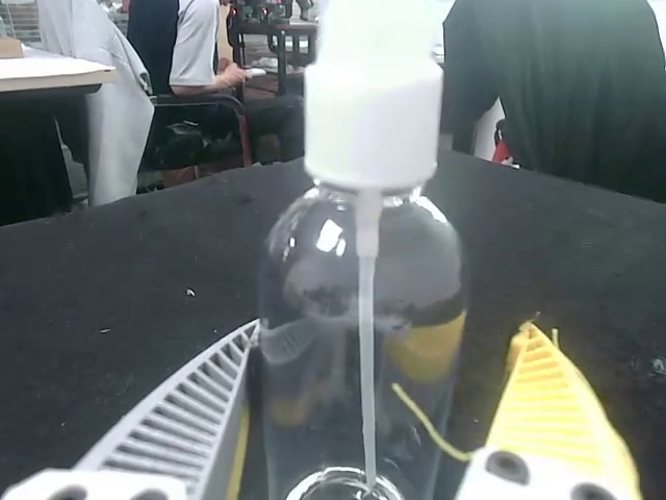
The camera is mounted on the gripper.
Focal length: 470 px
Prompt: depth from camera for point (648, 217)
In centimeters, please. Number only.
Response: 32.8

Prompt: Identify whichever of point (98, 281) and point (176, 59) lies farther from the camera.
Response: point (176, 59)

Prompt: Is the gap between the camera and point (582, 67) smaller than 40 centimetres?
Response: no

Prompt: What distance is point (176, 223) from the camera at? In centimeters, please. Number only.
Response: 31.5

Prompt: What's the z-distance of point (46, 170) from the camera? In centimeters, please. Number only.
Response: 118.1

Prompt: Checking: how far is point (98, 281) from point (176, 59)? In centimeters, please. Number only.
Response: 149.7

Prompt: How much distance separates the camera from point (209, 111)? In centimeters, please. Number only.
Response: 173.6

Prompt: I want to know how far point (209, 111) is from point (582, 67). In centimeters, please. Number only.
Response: 137.2

